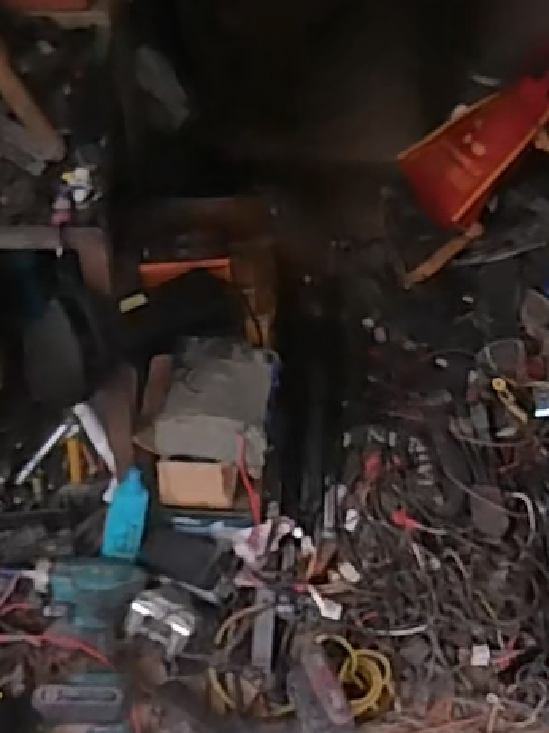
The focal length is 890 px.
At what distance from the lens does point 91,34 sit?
41.40 inches

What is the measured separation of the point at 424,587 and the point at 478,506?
0.472 feet

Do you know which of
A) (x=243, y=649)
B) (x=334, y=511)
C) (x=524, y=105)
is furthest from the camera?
(x=524, y=105)

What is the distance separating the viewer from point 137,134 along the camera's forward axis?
53.08 inches

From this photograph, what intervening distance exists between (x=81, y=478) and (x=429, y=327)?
61.0cm

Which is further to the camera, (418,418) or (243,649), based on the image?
(418,418)

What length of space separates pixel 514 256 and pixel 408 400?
34.1 centimetres

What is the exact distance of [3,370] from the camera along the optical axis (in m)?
1.302

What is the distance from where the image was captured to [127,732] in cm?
100.7

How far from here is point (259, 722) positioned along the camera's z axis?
3.403ft

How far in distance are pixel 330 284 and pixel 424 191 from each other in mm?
237

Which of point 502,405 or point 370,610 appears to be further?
point 502,405

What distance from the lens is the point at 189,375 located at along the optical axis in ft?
3.533

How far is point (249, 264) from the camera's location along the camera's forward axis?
1290mm

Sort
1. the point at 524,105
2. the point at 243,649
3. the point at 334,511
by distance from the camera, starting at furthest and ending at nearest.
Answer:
the point at 524,105, the point at 334,511, the point at 243,649

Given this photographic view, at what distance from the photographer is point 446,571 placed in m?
1.179

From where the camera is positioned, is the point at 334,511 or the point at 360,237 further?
the point at 360,237

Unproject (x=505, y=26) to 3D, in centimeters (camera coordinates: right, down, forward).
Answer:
(38.7, -56.7, 154.0)

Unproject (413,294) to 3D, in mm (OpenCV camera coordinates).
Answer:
(234, -119, 1512)

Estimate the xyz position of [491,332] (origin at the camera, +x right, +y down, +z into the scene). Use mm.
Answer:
(343, -52, 1415)

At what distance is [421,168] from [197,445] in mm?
751

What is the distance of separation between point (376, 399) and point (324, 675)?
46.8 centimetres

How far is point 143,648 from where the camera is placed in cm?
109.2
